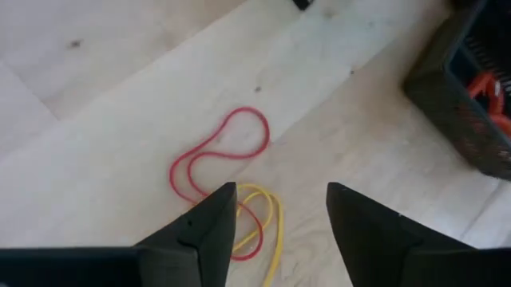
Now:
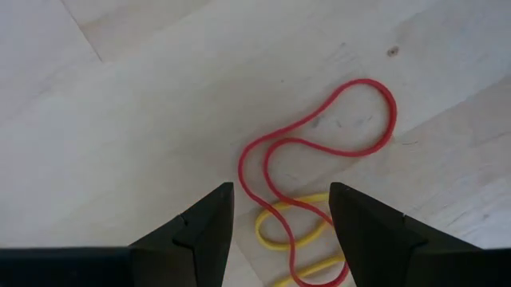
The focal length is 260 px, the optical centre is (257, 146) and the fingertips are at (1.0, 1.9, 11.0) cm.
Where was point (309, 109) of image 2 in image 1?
[212, 131]
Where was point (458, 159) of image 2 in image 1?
[316, 148]
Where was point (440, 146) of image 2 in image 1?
[302, 142]
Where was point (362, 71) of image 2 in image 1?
[240, 103]
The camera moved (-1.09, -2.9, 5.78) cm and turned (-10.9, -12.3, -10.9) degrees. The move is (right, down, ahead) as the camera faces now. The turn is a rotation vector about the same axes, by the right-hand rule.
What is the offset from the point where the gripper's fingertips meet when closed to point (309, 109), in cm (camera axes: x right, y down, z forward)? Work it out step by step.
Match in image 1: (212, 131)
Lens distortion: small
Corrected for the turn = (212, 131) rotated by (10.9, 12.3, 10.9) degrees = (276, 78)
Parallax in x = 276 - 309 = -33 px
Pixels from centre = 276 - 257 = 19 px
Depth = (focal length · move right - pixels from centre · move ahead) / parallax = (260 · (-1.09) - 19 · 5.78) / (-33) = (-283.4 - 109.82) / (-33) = -393.22 / (-33) = 11.9 cm
Right of the camera = (x - centre x) · depth / focal length = (309 - 257) · 11.9 / 260 = 2.4 cm
Down from the camera = (y - centre y) · depth / focal length = (109 - 146) · 11.9 / 260 = -1.7 cm
From the fingertips = (right, down, depth) - fingertips = (2.4, -1.7, 11.9) - (1.0, 1.9, 11.0) = (1.4, -3.6, 0.9) cm
If I closed now, would that point be between the fingertips? no
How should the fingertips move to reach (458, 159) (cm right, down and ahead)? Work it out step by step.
Match in image 1: (316, 148)
Lens distortion: small
Corrected for the turn = (316, 148) rotated by (10.9, 12.3, 10.9) degrees = (383, 114)
Parallax in x = 383 - 458 = -75 px
Pixels from centre = 383 - 257 = 126 px
Depth = (focal length · move right - pixels from centre · move ahead) / parallax = (260 · (-1.09) - 126 · 5.78) / (-75) = (-283.4 - 728.28) / (-75) = -1011.68 / (-75) = 13.5 cm
Right of the camera ≈ 10.6 cm
Down from the camera ≈ 0.7 cm
From the fingertips = (right, down, depth) - fingertips = (10.6, 0.7, 13.5) - (1.0, 1.9, 11.0) = (9.6, -1.2, 2.5) cm
If I closed now, would that point be between the fingertips? no
